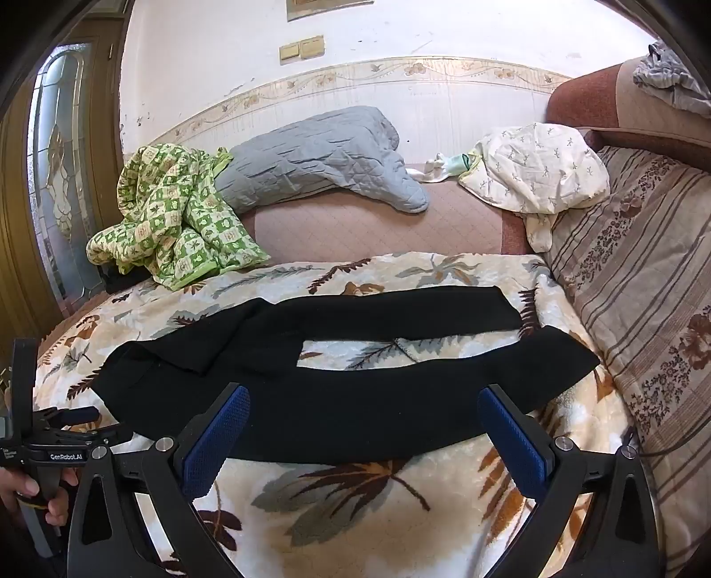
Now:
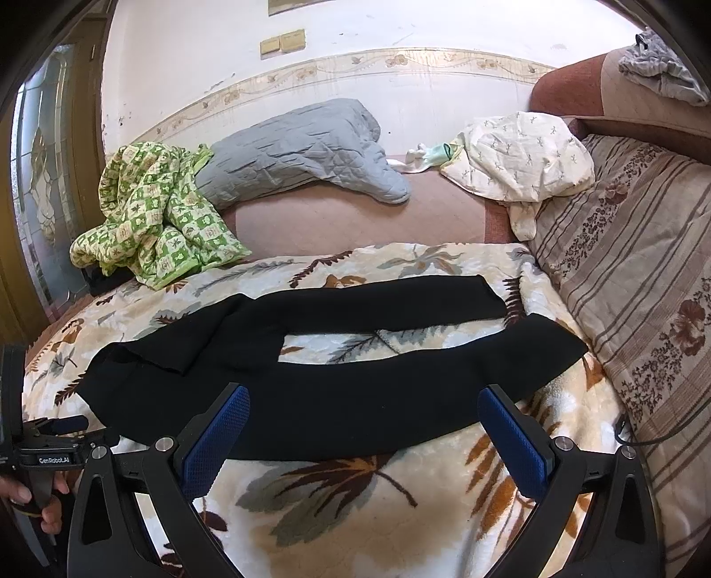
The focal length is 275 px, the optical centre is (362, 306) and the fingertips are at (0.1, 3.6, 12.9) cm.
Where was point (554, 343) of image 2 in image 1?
[567, 355]
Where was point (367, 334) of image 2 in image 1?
[386, 342]
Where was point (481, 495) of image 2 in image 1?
[493, 501]
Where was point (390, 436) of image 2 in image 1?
[403, 442]
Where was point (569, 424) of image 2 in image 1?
[579, 434]
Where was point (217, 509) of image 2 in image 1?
[232, 508]
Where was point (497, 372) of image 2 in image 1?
[511, 383]
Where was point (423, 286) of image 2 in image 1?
[440, 295]
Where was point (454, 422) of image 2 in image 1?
[467, 429]
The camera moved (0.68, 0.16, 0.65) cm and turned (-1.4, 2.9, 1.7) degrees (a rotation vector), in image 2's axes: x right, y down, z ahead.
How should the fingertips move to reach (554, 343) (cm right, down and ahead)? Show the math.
Match in image 1: (567, 355)
Lens distortion: too large to triangulate
Depth by eye: about 19.8 cm
Right of the camera: about 17.1 cm
Down from the camera: about 3.3 cm
Offset = (right, down, depth) - fingertips = (17.1, 3.3, 19.8) - (0.1, 3.6, 12.9) = (17.0, -0.3, 6.9) cm
Would closing now pinch that exact spot? no
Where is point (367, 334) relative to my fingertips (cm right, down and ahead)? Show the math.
Match in image 1: (386, 342)
Lens distortion: small
With the camera's turn undone = (386, 342) rotated by (1.4, -2.9, -1.7) degrees = (373, 335)
Parallax in x = 373 - 367 = 6 px, too small to triangulate
Depth by eye: about 34.8 cm
Right of the camera = (x - centre x) * depth / focal length = (367 - 362) * 34.8 / 275 = 0.6 cm
Down from the camera = (y - centre y) * depth / focal length = (334 - 306) * 34.8 / 275 = 3.5 cm
Offset = (right, down, depth) - fingertips = (0.6, 3.5, 34.8) - (0.1, 3.6, 12.9) = (0.5, -0.1, 21.9) cm
Would closing now pinch that exact spot? no
